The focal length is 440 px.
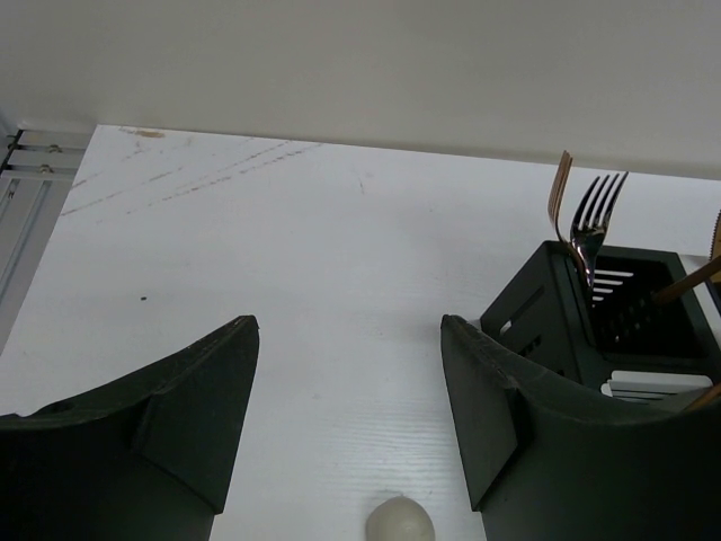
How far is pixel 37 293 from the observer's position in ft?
1.222

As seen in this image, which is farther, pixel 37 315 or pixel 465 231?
pixel 465 231

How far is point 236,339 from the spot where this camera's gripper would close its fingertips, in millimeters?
39

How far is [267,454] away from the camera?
333mm

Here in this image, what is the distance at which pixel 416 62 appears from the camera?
43.4cm

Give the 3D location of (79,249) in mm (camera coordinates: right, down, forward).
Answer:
(-260, -25, 399)

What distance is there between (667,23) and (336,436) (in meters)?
0.481

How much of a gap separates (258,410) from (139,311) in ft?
0.448

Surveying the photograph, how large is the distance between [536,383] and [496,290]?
37.1 cm

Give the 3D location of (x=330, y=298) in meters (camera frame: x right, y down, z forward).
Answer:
(-0.031, 0.020, 0.411)

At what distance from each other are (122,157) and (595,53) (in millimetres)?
496

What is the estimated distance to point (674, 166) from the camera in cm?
58.0

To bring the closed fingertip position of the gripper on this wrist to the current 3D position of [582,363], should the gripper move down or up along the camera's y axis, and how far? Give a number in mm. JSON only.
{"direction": "down", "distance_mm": 37}

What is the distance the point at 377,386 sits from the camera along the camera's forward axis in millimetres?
374

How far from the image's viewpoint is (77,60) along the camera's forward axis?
0.416 meters

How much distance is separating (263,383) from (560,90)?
42.6 cm

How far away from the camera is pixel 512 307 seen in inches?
14.04

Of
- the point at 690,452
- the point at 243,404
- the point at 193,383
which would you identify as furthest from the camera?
the point at 243,404

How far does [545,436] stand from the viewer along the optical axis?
63 mm

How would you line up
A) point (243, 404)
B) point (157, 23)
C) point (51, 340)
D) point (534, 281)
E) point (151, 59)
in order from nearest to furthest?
point (243, 404) < point (534, 281) < point (51, 340) < point (157, 23) < point (151, 59)

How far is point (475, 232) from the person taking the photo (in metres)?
0.478

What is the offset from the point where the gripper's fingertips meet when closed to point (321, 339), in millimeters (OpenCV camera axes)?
(-31, 39, 239)

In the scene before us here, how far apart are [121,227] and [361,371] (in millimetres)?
266

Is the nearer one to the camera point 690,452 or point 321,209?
point 690,452

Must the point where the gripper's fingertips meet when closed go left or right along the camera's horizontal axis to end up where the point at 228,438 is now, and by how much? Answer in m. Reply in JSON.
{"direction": "left", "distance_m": 0.031}

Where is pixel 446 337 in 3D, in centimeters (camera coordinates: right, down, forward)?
(2.6, 1.9, 13.8)

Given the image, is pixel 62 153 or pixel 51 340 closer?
pixel 51 340
